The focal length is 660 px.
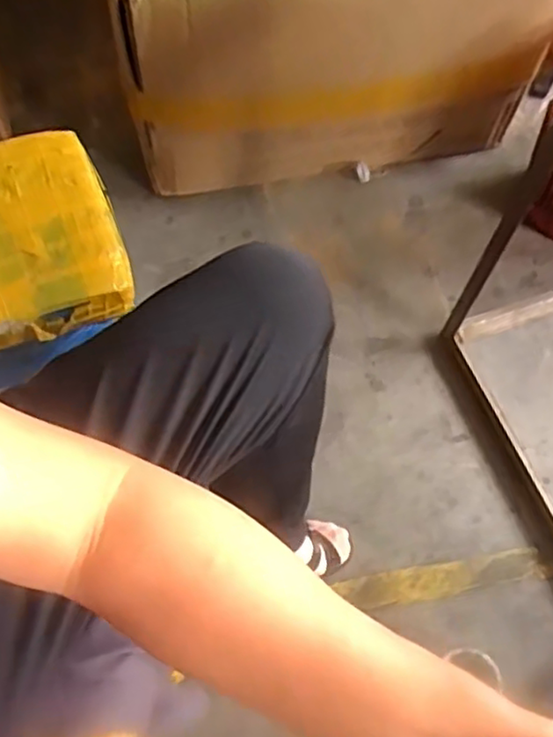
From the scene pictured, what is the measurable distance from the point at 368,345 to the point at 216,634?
2.543 feet

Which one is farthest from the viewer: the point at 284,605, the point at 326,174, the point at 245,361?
the point at 326,174

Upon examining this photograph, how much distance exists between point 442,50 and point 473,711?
959 mm

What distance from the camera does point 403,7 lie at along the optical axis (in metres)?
0.929

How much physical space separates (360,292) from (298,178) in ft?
0.757

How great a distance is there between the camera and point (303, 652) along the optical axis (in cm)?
28.3

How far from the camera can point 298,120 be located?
39.60 inches

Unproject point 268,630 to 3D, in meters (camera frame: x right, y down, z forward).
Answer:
(-0.004, 0.118, 0.284)

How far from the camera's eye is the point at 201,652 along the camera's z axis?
11.72 inches

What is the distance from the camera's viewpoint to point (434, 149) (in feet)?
3.816

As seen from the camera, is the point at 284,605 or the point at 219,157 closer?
the point at 284,605

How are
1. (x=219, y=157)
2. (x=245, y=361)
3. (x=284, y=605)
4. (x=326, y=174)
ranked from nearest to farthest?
(x=284, y=605), (x=245, y=361), (x=219, y=157), (x=326, y=174)

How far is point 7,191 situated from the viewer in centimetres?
72.2

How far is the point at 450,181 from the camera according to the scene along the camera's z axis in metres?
1.171

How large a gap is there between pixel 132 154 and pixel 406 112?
43.8cm

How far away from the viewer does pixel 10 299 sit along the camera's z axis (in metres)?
0.657

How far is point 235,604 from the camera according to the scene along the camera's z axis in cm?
28.6

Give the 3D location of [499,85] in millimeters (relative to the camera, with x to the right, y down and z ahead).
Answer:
(332, -417, 1069)

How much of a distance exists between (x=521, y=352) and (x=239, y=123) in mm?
541

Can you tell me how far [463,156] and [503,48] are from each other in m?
0.195

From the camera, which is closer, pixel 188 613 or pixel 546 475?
pixel 188 613

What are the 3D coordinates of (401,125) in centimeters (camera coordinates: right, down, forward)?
(18.9, -36.7, 107.8)

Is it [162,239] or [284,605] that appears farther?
[162,239]
